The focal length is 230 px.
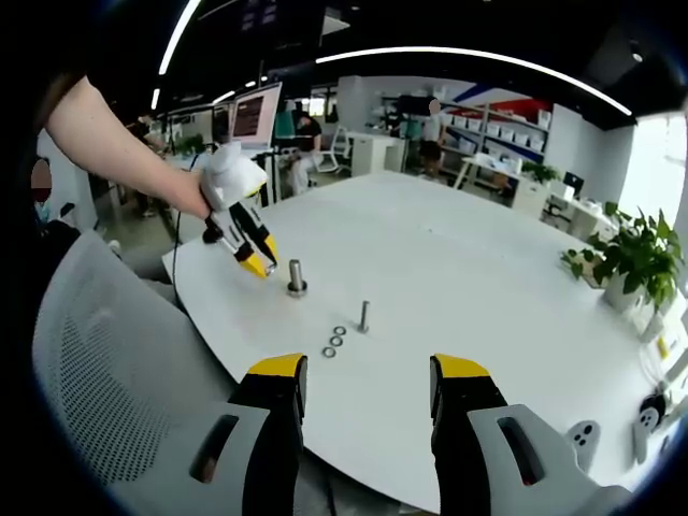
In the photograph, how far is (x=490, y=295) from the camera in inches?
16.35

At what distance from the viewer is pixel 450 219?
0.727 meters

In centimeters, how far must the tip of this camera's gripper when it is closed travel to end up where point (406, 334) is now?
22.1

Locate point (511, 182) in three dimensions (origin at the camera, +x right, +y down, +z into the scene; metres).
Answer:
(3.243, -1.595, 3.929)

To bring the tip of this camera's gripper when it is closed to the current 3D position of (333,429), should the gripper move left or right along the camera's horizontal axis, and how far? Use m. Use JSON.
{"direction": "left", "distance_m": 0.042}

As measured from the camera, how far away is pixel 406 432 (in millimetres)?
202

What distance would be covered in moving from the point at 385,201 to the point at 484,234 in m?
0.368

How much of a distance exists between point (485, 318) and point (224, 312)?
0.462 m

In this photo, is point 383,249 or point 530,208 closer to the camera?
point 383,249

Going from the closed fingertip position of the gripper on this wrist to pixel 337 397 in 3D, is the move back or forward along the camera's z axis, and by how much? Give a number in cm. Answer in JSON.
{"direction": "forward", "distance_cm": 11.3}

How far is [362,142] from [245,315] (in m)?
3.739

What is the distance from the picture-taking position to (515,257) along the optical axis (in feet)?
1.812

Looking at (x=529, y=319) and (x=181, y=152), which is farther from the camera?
(x=181, y=152)

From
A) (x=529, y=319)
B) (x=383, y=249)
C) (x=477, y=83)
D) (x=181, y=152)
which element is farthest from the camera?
(x=477, y=83)

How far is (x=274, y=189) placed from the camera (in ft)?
7.020

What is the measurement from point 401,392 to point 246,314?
0.267 metres

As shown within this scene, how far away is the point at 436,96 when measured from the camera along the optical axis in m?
4.469

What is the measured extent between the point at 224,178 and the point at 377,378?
31.5 cm

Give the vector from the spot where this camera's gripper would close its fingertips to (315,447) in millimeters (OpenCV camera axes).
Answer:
(-61, 156, 53)

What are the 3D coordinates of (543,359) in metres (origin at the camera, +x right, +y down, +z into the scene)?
(0.322, 0.182, 0.271)

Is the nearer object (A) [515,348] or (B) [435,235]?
(A) [515,348]

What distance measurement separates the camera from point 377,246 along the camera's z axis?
0.539 metres

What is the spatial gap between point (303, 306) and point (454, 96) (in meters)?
6.169

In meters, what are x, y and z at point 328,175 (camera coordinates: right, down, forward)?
(-0.544, -1.367, 3.672)

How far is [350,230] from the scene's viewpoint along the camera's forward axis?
0.599 meters

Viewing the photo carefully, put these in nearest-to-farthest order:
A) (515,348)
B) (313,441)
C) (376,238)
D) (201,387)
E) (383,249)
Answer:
(313,441) → (201,387) → (515,348) → (383,249) → (376,238)

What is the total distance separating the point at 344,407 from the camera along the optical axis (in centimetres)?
22.8
